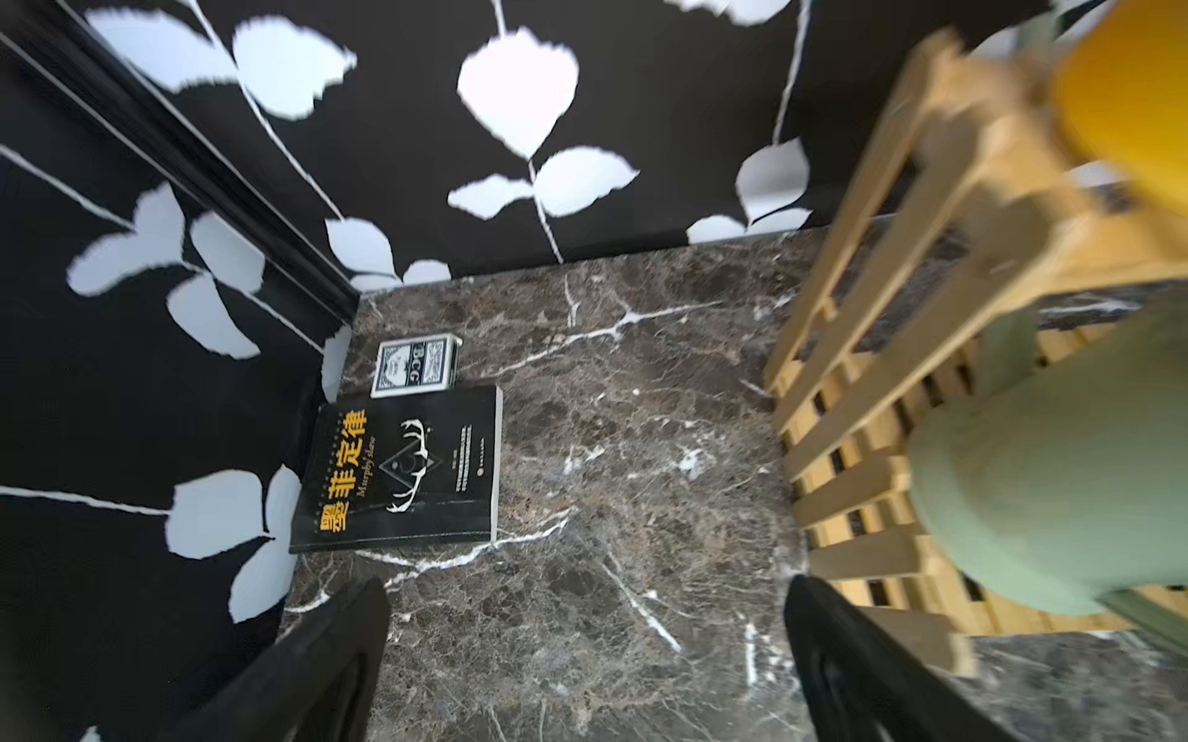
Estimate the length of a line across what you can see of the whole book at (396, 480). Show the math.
Real span ≈ 14.5 cm
Edge pixels: (391, 397), (400, 545)
Apparent span = √((400 - 391)² + (545 - 397)²) = 148 px
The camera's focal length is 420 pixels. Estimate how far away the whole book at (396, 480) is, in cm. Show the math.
Depth = focal length · real span / apparent span = 420 · 14.5 / 148 = 41.1 cm
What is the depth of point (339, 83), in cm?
34.1
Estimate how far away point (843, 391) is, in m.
0.264
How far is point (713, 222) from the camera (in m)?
0.489
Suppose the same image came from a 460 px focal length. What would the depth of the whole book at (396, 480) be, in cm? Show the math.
Depth = focal length · real span / apparent span = 460 · 14.5 / 148 = 45.1 cm
